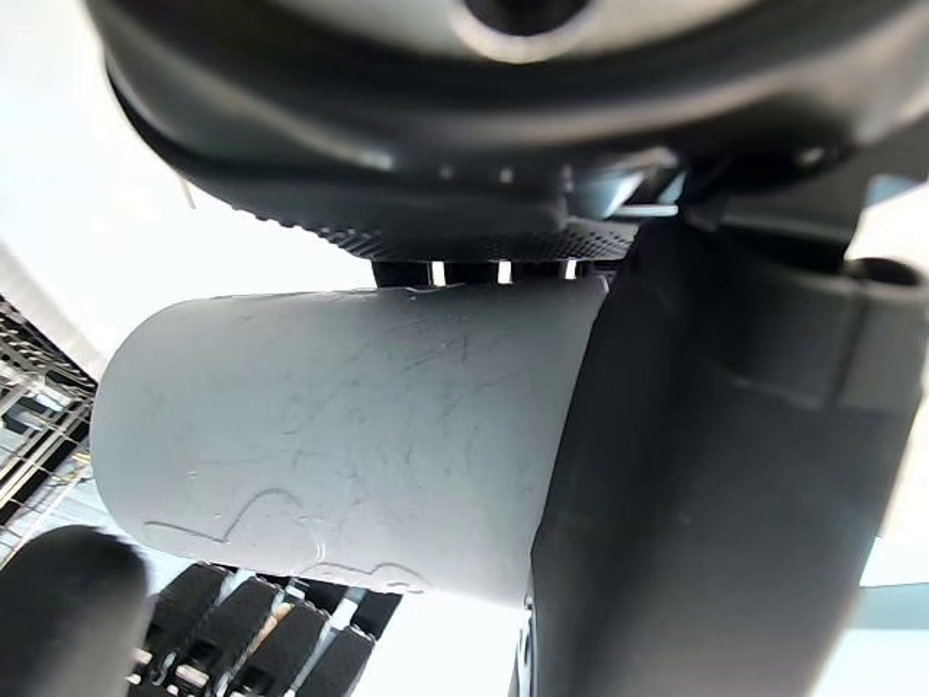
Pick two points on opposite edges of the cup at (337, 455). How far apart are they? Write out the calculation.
Real size ≈ 5.7 cm
Endpoints: (323, 579), (357, 292)
Apparent size = √((357 - 323)² + (579 - 292)²) = 289 px
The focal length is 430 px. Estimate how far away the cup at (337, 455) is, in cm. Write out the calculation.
Distance from the camera = focal length · real size / apparent size = 430 · 5.7 / 289 = 8.5 cm
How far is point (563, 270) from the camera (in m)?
0.09
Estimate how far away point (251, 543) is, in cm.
8.7
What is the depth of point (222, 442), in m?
0.09
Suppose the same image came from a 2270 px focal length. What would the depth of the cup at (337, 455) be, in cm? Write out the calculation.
Distance from the camera = focal length · real size / apparent size = 2270 · 5.7 / 289 = 44.8 cm
